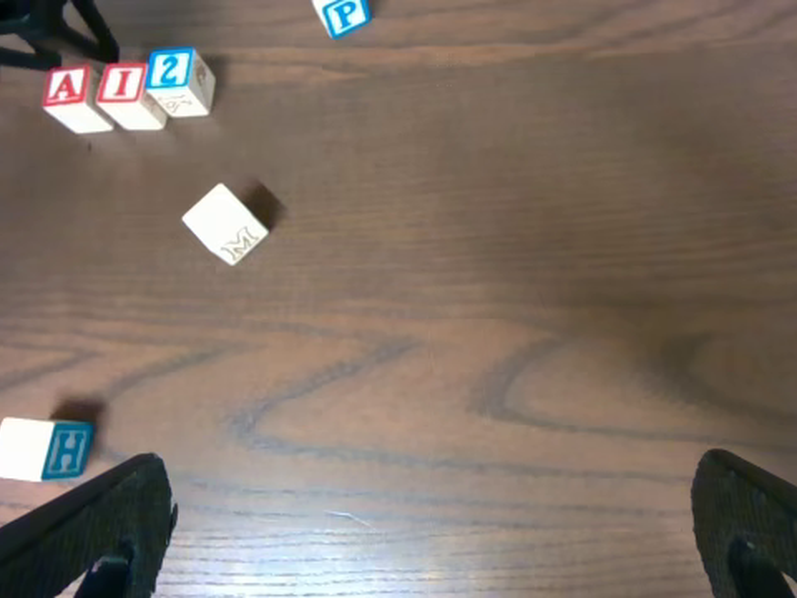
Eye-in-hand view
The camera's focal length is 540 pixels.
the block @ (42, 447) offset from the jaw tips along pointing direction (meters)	0.149
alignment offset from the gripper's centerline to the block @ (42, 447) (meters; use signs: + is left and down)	[0.202, 0.118]
